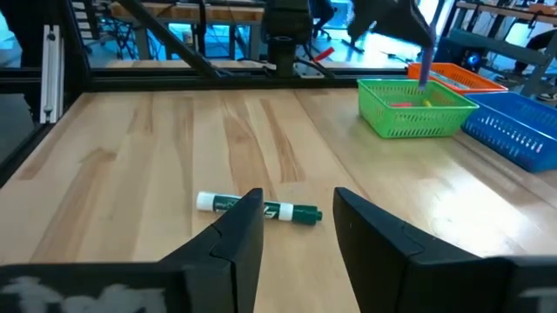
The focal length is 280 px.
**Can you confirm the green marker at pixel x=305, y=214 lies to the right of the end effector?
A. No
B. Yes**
B

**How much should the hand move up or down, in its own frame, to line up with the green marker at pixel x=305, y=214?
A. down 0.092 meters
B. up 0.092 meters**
A

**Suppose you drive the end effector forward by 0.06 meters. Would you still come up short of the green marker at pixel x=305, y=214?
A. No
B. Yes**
B

